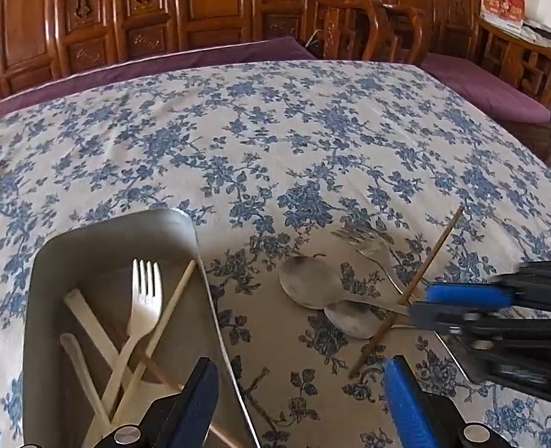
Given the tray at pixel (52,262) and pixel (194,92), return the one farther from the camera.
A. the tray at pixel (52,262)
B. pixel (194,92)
B. pixel (194,92)
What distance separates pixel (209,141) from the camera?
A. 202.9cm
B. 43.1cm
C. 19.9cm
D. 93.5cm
B. 43.1cm
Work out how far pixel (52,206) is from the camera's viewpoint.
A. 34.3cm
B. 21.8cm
A. 34.3cm
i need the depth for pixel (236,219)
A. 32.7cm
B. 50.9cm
A. 32.7cm
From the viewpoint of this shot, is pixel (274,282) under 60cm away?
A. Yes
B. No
A. Yes
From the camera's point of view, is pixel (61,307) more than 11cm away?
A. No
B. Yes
B. Yes
